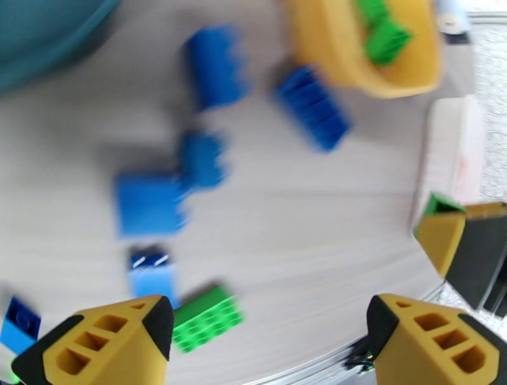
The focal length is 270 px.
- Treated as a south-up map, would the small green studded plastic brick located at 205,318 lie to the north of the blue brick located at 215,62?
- Yes
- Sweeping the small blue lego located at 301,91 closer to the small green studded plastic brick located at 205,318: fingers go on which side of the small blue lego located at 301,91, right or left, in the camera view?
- Right
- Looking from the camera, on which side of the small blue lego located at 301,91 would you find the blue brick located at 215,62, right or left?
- Left
